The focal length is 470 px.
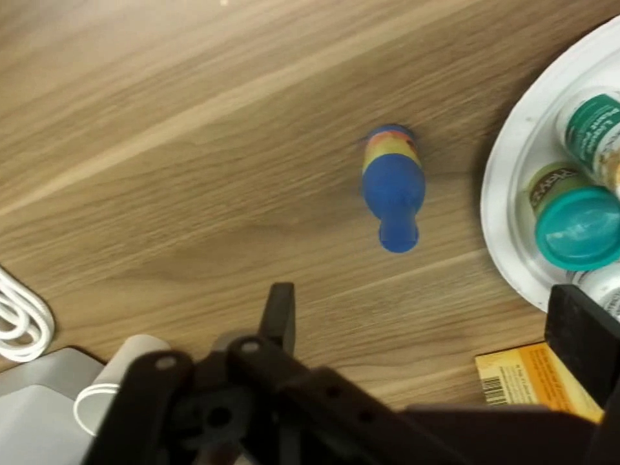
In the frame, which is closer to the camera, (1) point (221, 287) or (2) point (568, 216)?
(2) point (568, 216)

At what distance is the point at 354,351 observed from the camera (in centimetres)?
38.6

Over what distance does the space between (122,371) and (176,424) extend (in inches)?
11.54

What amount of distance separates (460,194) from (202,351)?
0.247 metres

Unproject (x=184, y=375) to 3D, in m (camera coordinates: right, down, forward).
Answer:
(-0.027, 0.031, 0.104)

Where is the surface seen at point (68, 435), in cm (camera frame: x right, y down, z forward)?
(-19.2, 16.2, 38.6)

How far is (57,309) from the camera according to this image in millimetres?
396

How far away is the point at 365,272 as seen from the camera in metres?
0.346

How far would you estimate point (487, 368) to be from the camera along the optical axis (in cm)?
35.9

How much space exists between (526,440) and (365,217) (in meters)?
0.242

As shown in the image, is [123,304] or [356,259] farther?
[123,304]

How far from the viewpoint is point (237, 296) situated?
37.0 centimetres

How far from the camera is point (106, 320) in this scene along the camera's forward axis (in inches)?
15.59

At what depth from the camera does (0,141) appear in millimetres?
324

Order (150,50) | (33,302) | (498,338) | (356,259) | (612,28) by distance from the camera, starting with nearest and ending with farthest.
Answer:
(612,28) → (150,50) → (356,259) → (498,338) → (33,302)

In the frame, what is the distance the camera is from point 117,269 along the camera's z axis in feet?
1.208

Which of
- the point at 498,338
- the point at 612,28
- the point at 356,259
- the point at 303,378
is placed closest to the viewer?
the point at 303,378

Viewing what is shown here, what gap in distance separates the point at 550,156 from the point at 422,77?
0.095 metres

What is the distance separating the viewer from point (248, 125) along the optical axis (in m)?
0.299

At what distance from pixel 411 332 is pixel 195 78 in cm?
24.1

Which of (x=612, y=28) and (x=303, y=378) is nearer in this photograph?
(x=303, y=378)

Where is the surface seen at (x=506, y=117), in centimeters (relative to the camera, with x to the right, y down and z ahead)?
(11.8, -6.9, 27.9)

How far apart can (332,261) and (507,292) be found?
0.431 ft
